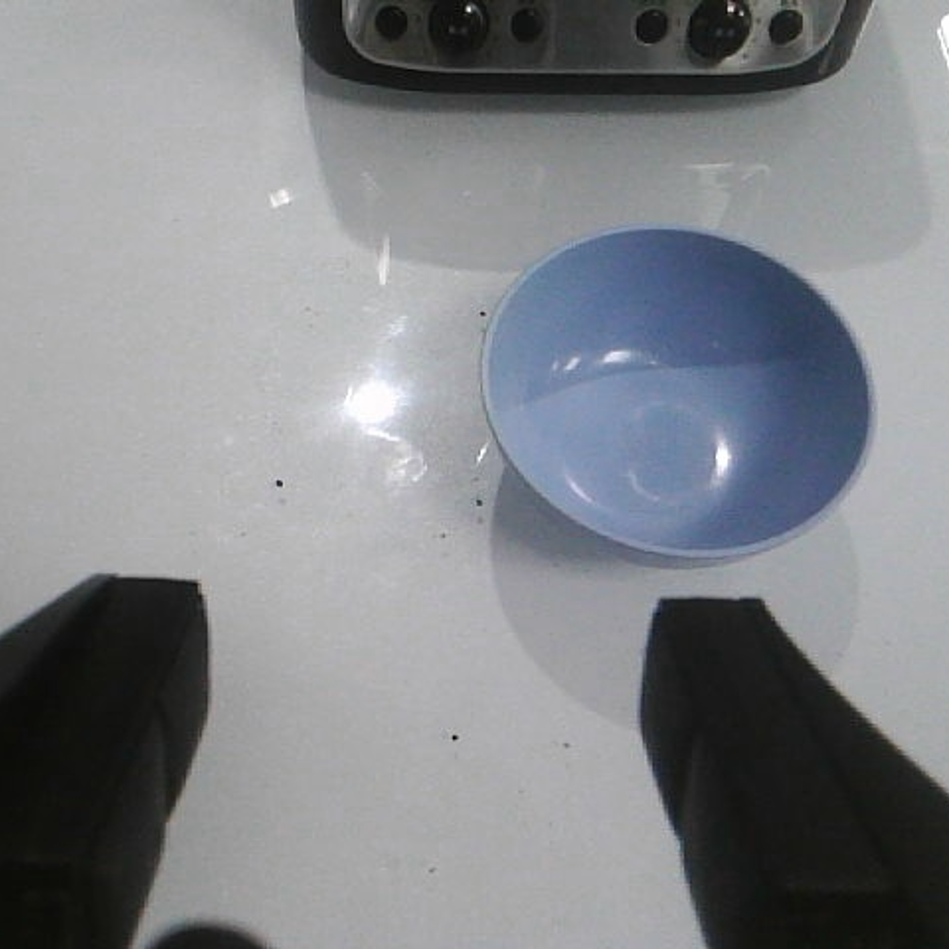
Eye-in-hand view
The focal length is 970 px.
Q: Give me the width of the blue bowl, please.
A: Looks like 13.3 cm.
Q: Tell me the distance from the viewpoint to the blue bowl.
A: The blue bowl sits about 39.6 cm away.
